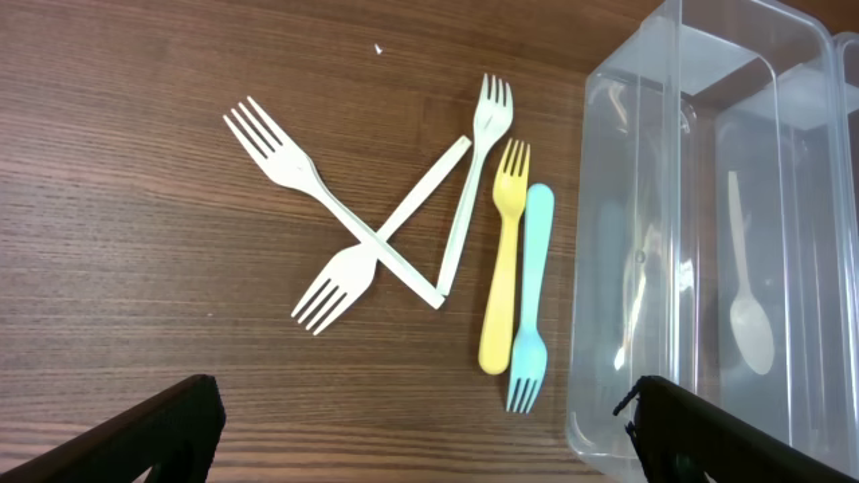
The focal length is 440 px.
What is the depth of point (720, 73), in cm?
33.3
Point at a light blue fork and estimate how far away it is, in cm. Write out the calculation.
Location: (529, 362)
Edges: (524, 412), (546, 185)
Apparent span = √((546 - 524)² + (412 - 185)²) = 228 px
Real span ≈ 15.7 cm
Depth = focal length · real span / apparent span = 440 · 15.7 / 228 = 30.3 cm
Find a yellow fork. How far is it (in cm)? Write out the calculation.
Location: (512, 176)
Edges: (491, 374), (514, 143)
Apparent span = √((514 - 491)² + (374 - 143)²) = 232 px
Real span ≈ 16.3 cm
Depth = focal length · real span / apparent span = 440 · 16.3 / 232 = 30.9 cm
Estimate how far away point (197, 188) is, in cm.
25.3
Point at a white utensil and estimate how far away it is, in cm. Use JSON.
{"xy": [344, 279], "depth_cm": 25.5}
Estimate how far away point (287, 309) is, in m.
0.256
